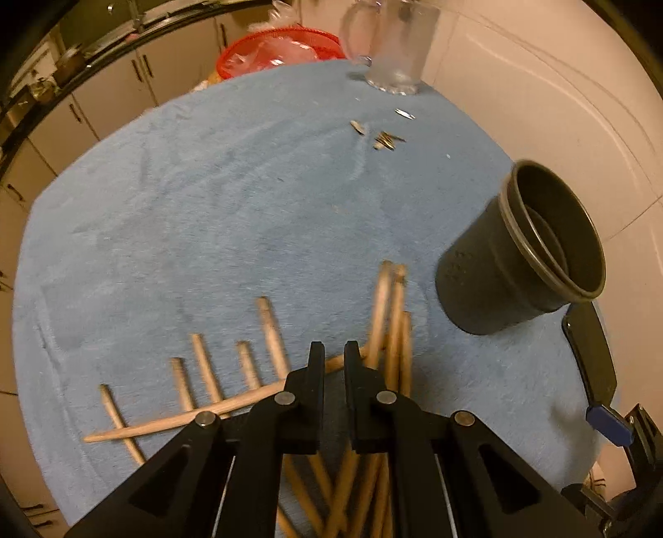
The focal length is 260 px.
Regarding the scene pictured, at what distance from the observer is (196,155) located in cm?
21.3

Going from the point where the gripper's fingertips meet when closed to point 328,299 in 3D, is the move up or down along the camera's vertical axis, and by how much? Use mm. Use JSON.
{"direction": "up", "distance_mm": 24}

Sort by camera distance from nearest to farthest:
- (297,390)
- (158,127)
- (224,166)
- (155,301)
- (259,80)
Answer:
(297,390)
(155,301)
(224,166)
(158,127)
(259,80)

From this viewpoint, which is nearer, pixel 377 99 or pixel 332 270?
pixel 332 270

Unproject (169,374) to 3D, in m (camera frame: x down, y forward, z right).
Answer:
(0.064, 0.144, -0.113)

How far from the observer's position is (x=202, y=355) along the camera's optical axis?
5.99 inches

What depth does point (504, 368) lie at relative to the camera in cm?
16.4

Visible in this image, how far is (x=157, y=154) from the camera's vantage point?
21.3 centimetres

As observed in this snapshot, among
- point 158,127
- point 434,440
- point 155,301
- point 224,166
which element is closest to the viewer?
point 434,440

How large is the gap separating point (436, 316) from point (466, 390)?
62mm

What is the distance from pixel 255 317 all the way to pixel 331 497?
0.132 meters

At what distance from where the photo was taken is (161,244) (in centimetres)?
17.7

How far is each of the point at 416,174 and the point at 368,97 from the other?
155mm

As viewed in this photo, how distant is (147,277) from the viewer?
0.166 meters

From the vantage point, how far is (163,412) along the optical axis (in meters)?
0.134

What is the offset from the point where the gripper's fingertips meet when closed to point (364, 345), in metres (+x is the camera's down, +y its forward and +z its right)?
(0.005, 0.031, 0.023)

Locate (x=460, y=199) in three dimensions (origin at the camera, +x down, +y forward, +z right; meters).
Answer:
(-0.084, 0.219, 0.129)

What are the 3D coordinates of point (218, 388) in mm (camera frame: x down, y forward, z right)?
(69, 146, -74)

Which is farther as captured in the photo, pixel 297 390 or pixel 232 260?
pixel 232 260

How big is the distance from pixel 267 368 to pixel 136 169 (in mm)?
264

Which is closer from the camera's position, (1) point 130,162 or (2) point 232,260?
(2) point 232,260

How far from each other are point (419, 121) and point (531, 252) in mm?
258

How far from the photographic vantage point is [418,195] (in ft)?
0.700

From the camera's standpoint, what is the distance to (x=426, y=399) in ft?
0.504

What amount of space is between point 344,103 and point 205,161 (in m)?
0.183

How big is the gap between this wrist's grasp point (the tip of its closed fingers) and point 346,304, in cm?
4.9

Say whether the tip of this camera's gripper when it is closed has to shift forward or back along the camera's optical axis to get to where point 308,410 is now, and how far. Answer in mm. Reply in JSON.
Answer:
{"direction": "back", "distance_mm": 55}
